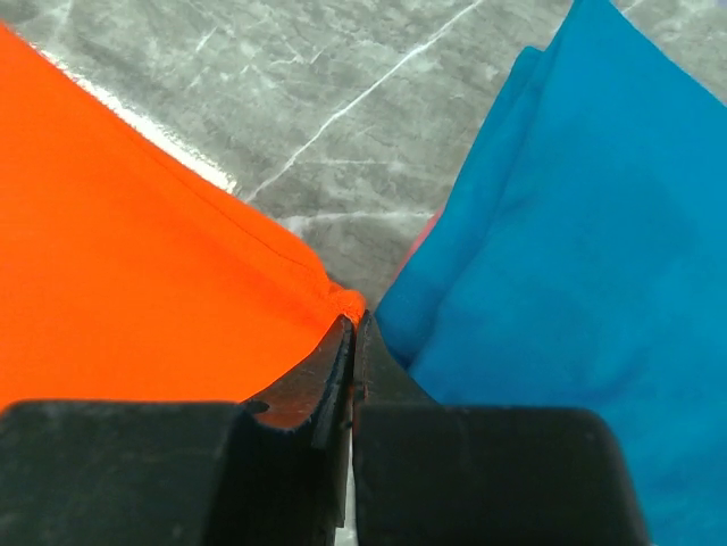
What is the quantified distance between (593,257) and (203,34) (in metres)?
0.222

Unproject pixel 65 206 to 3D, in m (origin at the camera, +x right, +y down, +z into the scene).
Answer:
(-0.153, -0.032, 0.220)

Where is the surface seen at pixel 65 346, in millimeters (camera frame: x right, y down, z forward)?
(-153, 38, 220)

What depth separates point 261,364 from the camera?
0.711ft

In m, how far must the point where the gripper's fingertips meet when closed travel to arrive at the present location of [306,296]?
0.069

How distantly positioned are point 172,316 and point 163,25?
0.149 m

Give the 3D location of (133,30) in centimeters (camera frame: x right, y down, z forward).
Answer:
(-12.2, -12.3, 22.6)

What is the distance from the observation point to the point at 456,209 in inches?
8.14

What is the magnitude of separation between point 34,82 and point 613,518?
11.20 inches

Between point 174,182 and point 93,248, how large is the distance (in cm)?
5.1

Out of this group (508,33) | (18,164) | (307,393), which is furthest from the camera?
(508,33)

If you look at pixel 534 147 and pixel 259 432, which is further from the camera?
pixel 534 147

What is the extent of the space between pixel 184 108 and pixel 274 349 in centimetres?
13.3

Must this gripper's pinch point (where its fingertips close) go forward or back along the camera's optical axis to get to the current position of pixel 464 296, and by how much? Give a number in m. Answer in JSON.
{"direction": "forward", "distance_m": 0.045}

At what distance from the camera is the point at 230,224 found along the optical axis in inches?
8.67

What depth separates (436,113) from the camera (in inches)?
9.97

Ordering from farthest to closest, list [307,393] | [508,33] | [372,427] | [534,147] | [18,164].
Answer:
[508,33] → [18,164] → [534,147] → [307,393] → [372,427]

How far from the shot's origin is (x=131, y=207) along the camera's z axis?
222 millimetres

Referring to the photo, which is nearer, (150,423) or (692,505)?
(150,423)

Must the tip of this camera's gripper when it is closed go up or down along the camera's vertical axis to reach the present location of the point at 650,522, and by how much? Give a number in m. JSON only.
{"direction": "down", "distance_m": 0.091}

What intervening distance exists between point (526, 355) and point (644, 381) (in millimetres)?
58

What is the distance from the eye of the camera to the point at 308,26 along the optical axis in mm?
240

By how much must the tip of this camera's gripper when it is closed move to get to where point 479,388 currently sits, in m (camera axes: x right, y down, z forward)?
(0.051, 0.032, 0.041)

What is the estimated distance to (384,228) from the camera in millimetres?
250

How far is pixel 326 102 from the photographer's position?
243mm

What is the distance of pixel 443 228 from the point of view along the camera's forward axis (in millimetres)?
206

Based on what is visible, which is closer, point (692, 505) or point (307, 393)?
point (307, 393)
